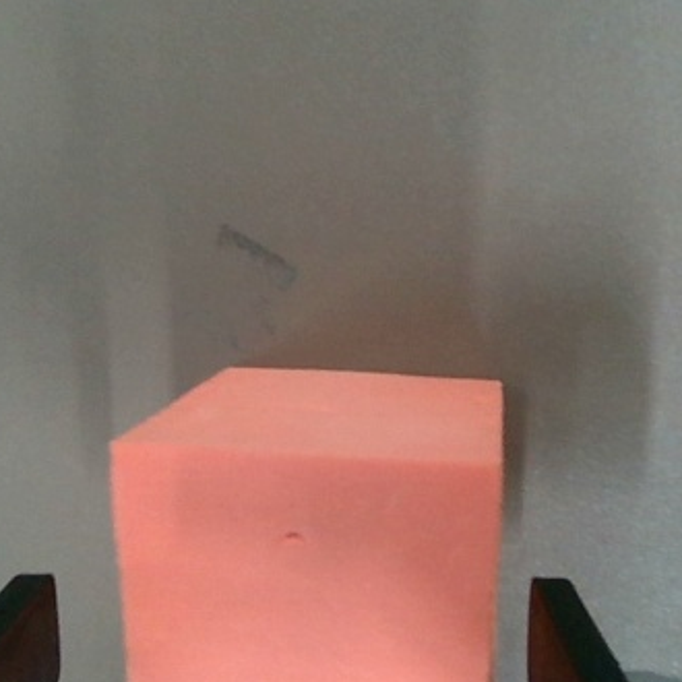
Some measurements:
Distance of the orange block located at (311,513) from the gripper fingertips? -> 53 mm.
